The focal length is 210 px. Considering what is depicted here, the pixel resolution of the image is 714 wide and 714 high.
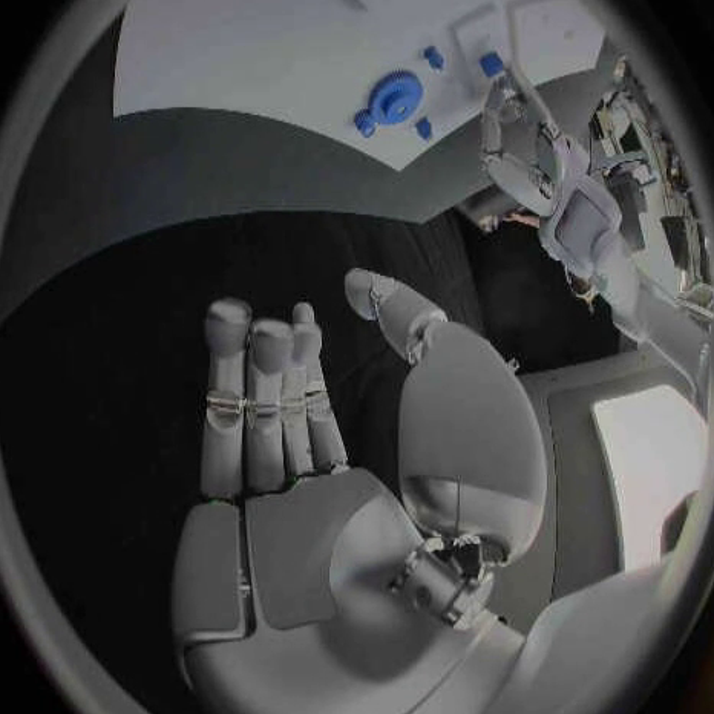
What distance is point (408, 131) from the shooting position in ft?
0.71

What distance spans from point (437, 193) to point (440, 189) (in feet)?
0.09

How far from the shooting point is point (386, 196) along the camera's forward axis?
0.42 m

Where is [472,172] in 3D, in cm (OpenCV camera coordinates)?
(30.9, -38.6, 40.9)

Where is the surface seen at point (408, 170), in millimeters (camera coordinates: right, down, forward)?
(104, -293, 335)

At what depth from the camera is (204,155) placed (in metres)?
0.13

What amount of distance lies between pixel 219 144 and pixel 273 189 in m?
0.11

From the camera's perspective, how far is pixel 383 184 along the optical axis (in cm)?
36.0

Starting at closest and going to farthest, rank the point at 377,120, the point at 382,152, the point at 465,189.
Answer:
the point at 377,120
the point at 382,152
the point at 465,189

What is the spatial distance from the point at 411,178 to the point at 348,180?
0.531ft

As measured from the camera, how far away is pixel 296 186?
256mm

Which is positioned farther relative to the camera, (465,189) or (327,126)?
(465,189)

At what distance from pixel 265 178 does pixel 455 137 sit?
319 millimetres

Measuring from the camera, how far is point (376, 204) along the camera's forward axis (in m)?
0.44

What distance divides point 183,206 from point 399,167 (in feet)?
1.12

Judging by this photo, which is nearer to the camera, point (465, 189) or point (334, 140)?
point (334, 140)

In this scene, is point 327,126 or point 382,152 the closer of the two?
point 327,126

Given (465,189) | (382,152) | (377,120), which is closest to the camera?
(377,120)

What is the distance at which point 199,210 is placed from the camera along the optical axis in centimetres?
18.8

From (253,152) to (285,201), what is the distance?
12.3 cm

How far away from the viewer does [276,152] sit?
17.8cm

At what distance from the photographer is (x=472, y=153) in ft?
1.05

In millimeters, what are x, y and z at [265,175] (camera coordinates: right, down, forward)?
(-113, -183, 204)
